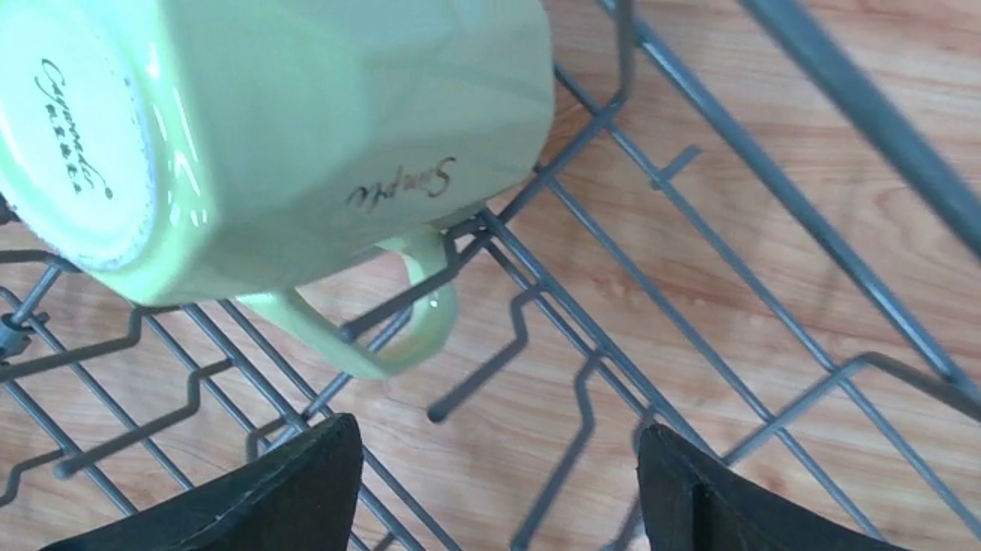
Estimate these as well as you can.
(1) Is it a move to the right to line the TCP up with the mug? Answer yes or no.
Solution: no
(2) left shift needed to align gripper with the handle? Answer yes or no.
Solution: yes
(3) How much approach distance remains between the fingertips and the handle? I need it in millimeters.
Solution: That'd be 20 mm.
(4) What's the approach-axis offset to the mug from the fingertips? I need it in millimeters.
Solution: Around 11 mm forward.
